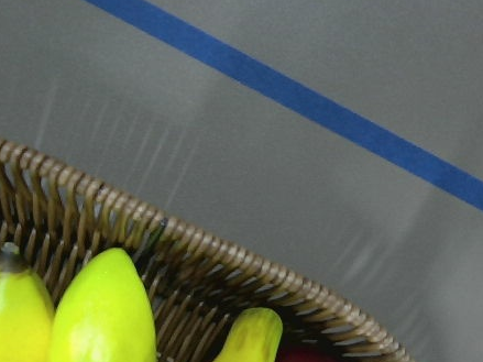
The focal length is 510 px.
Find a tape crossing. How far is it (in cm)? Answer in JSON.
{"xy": [459, 186], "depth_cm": 20.4}
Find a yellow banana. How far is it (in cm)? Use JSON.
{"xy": [11, 310], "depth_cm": 16.6}
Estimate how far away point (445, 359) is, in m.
0.222
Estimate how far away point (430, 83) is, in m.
0.194
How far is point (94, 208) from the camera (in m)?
0.169
